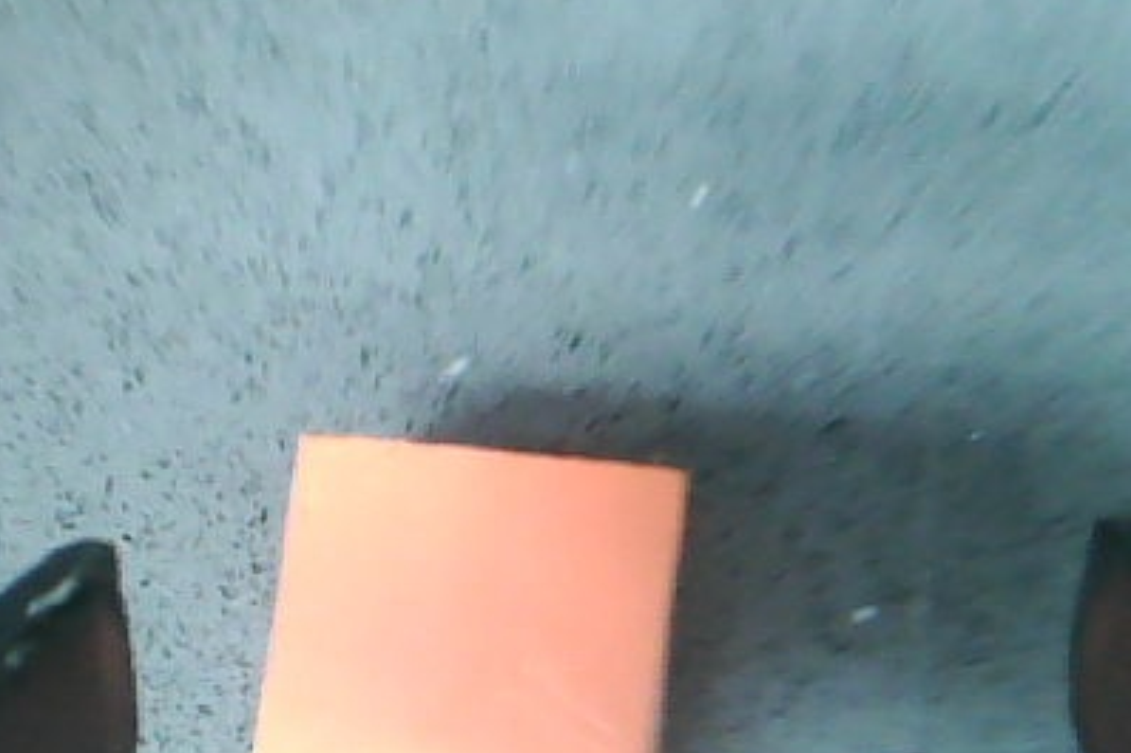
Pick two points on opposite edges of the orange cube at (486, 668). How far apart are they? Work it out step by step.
Actual size: about 5.7 cm
Opposite edges: (270, 639), (661, 693)
Size in the image = sqrt((661 - 270)^2 + (693 - 639)^2) = 395 px
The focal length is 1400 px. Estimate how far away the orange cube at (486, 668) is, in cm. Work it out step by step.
Depth = focal length * actual size / size in the image = 1400 * 5.7 / 395 = 20.2 cm
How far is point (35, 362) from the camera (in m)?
0.277
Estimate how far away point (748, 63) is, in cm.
28.6
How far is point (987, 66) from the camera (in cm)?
28.3
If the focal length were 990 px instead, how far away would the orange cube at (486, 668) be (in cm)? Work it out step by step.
Depth = focal length * actual size / size in the image = 990 * 5.7 / 395 = 14.3 cm
